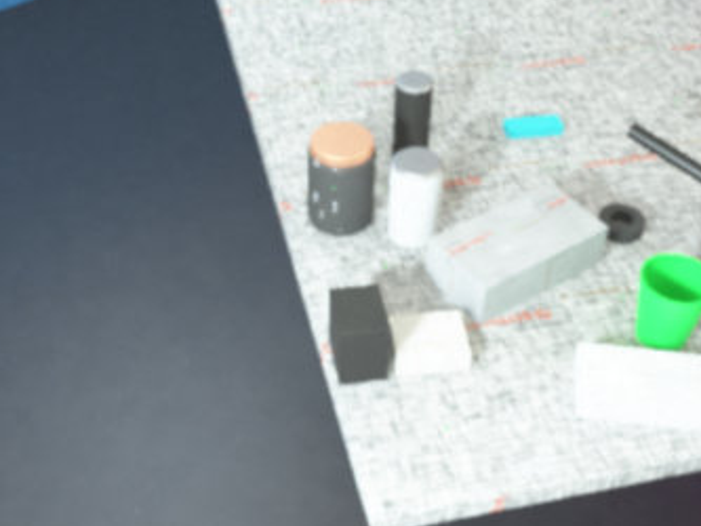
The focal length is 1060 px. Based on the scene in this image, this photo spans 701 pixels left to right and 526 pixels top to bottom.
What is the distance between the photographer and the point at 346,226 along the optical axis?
4.574 ft

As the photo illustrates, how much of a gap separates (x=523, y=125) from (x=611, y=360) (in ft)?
1.618

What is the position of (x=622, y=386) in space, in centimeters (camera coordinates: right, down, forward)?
(30.4, 13.7, 118.1)

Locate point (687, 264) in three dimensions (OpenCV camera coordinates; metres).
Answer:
(0.401, 0.001, 1.255)

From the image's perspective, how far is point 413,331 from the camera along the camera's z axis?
1.249 meters

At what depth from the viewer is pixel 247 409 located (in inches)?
86.22

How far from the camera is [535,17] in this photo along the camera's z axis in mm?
1852

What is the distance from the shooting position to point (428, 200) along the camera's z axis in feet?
4.408

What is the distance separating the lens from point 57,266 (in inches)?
98.42

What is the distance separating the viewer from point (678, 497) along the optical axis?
2042 mm

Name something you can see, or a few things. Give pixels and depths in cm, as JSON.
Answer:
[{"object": "box", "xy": [358, 333], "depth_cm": 116.7}, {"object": "jar", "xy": [342, 179], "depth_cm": 134.2}]

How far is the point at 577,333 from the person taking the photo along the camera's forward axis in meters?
1.289
